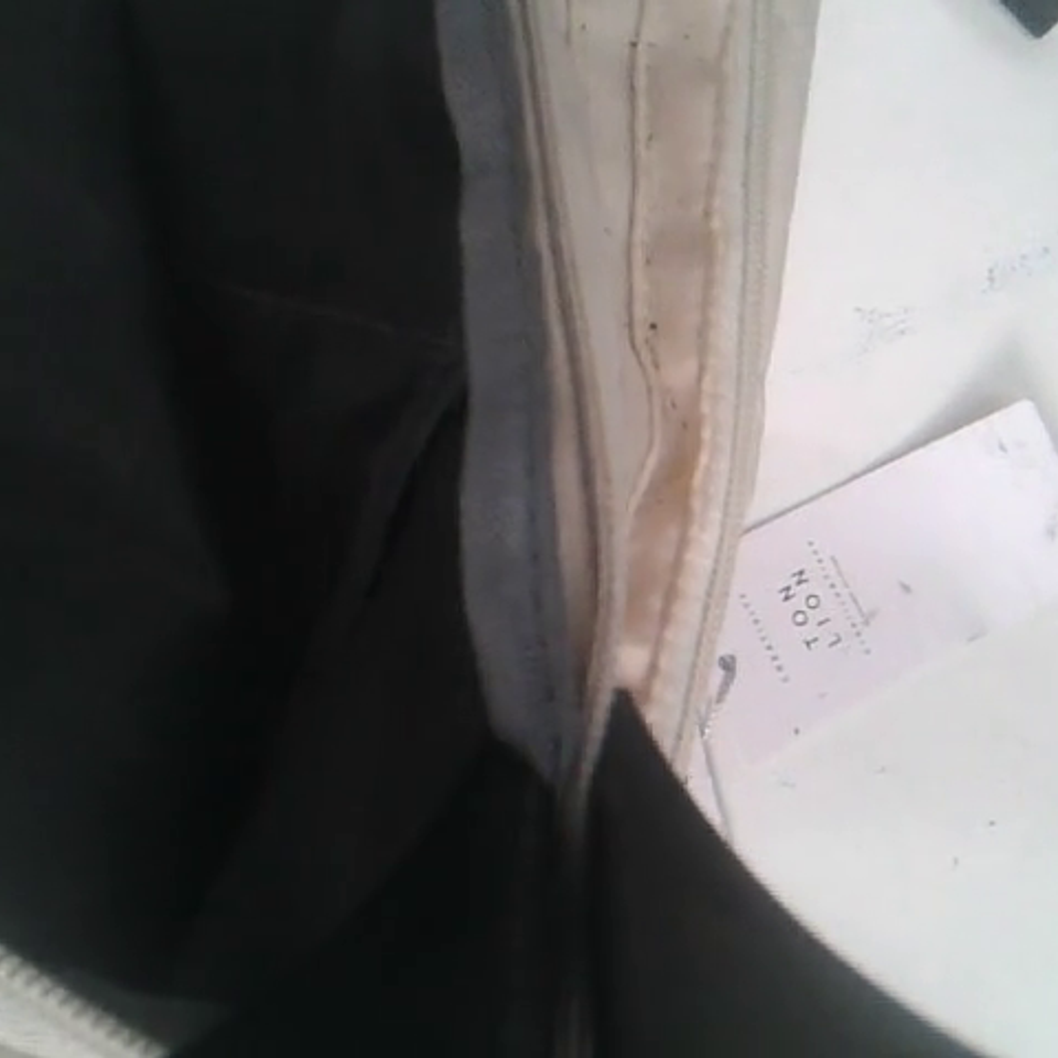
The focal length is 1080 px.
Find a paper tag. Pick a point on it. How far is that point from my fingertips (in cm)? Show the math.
Where the fingertips would meet: pixel (569, 769), depth: about 12.0 cm
Paper tag: pixel (911, 583), depth: about 26.6 cm
Forward = object depth - fingertip depth = 26.6 - 12.0 = 14.6 cm
Right of the fingertips: about 8.6 cm
Down from the fingertips: about -0.7 cm
Straight-line distance = sqrt(forward^2 + right^2 + down^2) = sqrt(14.6^2 + 8.6^2 + (-0.7)^2) = 17.0 cm
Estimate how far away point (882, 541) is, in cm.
26.7
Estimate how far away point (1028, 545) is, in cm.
27.3
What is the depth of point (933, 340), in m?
0.281
